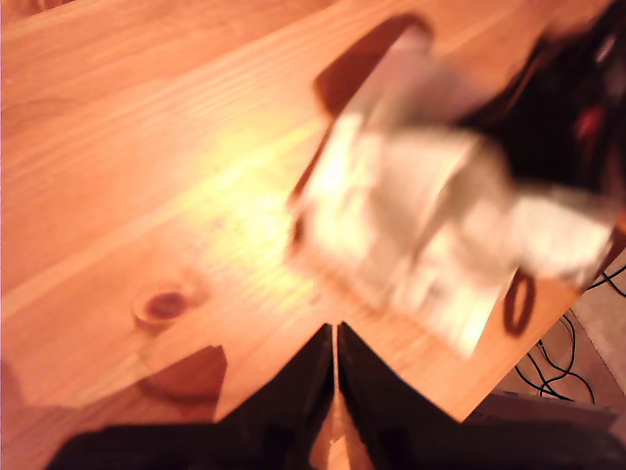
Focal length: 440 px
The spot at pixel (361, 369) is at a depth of 0.099 meters.
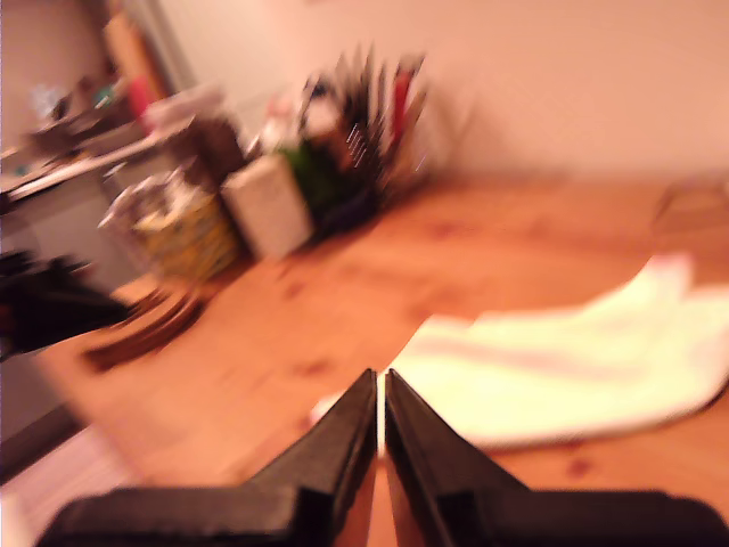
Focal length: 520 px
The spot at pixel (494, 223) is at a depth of 0.786 meters.
